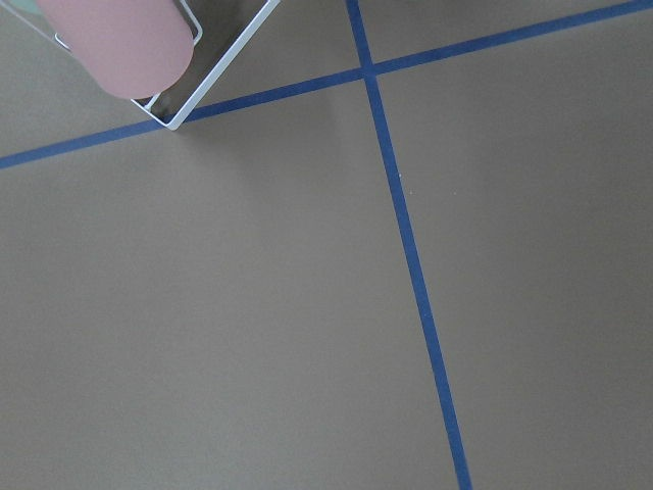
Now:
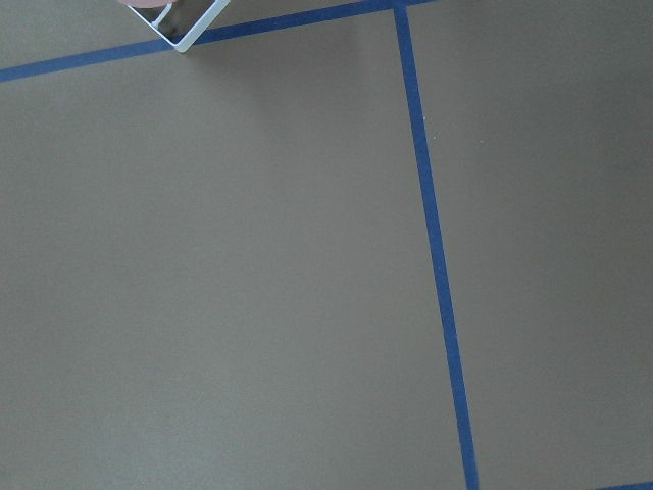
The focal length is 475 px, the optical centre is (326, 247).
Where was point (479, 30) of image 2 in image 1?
[444, 92]
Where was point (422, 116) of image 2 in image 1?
[398, 174]
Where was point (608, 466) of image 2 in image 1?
out of view
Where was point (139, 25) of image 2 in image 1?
[133, 108]
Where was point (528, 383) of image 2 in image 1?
[519, 421]
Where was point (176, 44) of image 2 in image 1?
[167, 123]
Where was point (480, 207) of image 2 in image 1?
[458, 255]
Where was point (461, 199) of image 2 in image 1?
[440, 248]
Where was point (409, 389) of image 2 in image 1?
[405, 433]
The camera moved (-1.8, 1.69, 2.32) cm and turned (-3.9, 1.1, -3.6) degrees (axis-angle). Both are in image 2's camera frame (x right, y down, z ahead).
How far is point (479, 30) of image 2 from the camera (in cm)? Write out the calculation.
Match in image 1: (444, 92)
Lens distortion: small
Without the rotation = (444, 92) rotated by (3.9, -1.1, 3.6) degrees = (448, 64)
Parallax in y = 64 - 30 = 34 px
Pixels from centre = 64 - 247 = -183 px
Depth = (focal length * move down - pixels from centre * move ahead) / parallax = (475 * 1.69 - (-183) * 2.32) / 34 = (802.75 - (-424.56)) / 34 = 1227.31 / 34 = 36.1 cm
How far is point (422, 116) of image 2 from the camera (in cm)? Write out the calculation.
Match in image 1: (398, 174)
Lens distortion: small
Without the rotation = (398, 174) rotated by (3.9, -1.1, 3.6) degrees = (395, 145)
Parallax in y = 145 - 116 = 29 px
Pixels from centre = 145 - 247 = -102 px
Depth = (focal length * move down - pixels from centre * move ahead) / parallax = (475 * 1.69 - (-102) * 2.32) / 29 = (802.75 - (-236.64)) / 29 = 1039.39 / 29 = 35.8 cm
